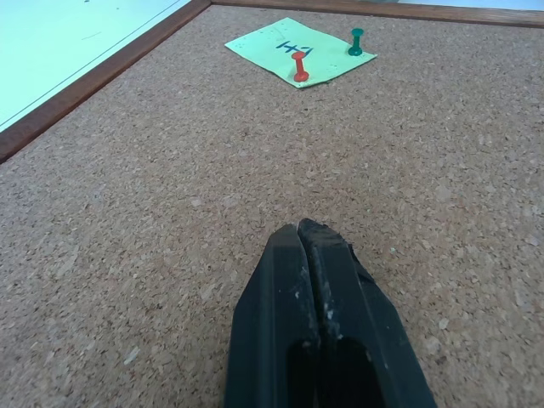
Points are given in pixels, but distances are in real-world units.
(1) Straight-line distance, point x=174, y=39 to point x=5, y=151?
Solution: ~12.2 cm
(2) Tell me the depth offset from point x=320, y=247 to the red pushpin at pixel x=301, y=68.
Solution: ~8.8 cm
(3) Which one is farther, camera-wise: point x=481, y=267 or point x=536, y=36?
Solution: Point x=536, y=36
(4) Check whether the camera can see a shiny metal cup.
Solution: No
